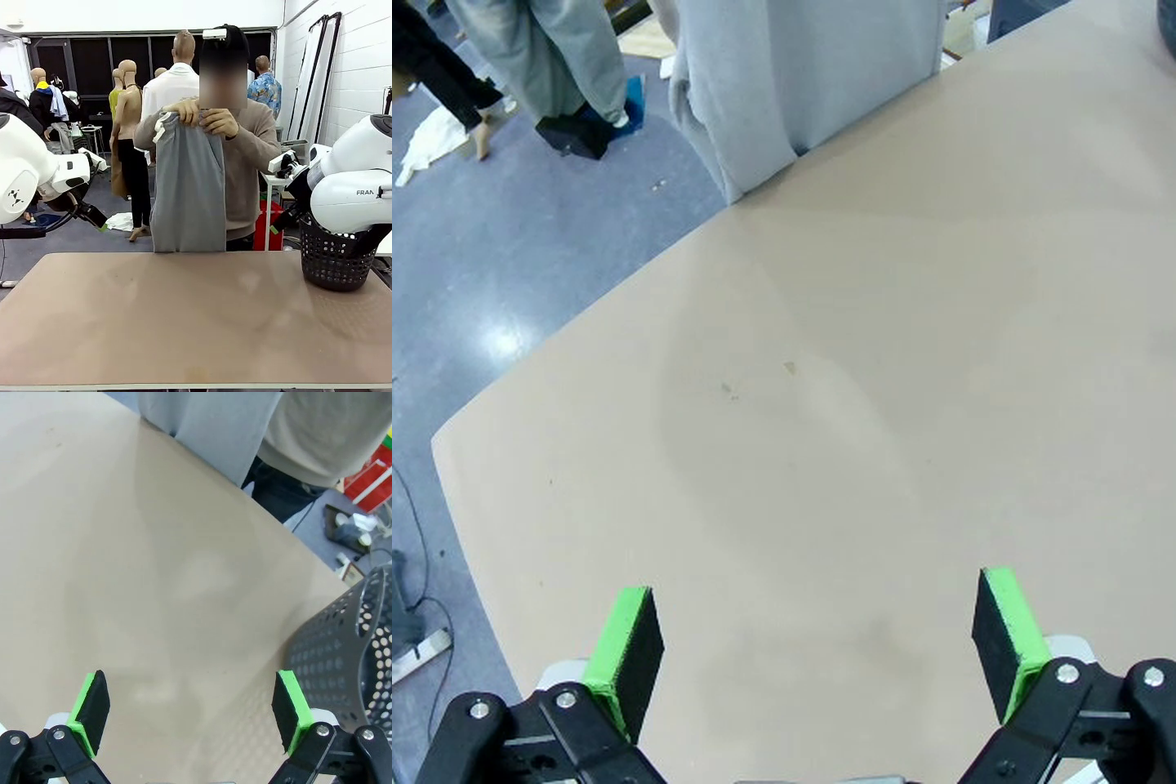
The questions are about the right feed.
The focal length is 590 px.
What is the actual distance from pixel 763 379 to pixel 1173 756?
449 mm

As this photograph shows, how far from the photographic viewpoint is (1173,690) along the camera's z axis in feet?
0.25

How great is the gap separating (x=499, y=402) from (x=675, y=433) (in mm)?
212

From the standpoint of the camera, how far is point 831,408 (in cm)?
47.7

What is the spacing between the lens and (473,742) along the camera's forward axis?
74mm

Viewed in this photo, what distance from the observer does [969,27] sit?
58.47 inches

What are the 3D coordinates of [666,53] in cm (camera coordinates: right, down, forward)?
(-45.6, -135.4, 205.9)

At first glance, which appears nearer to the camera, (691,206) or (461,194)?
(691,206)

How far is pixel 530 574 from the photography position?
1.634 feet

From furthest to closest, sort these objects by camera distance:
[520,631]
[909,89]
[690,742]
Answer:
[909,89] → [520,631] → [690,742]

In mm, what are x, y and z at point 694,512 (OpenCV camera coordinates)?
(-73, 99, 478)

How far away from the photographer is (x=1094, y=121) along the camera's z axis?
50.0 centimetres

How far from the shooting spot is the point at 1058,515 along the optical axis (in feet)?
1.33

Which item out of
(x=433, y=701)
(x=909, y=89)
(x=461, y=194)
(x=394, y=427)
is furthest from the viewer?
(x=461, y=194)

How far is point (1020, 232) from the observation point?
48.4cm

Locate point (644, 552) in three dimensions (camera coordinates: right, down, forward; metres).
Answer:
(-0.117, 0.136, 0.477)

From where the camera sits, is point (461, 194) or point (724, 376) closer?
point (724, 376)

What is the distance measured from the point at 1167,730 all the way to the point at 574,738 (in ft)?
0.31

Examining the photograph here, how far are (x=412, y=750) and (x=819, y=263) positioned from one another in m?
1.95

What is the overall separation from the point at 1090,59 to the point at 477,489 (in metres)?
0.81

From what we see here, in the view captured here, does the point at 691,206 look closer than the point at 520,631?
No

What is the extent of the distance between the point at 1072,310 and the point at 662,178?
5.239ft

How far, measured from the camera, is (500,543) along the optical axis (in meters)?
0.52
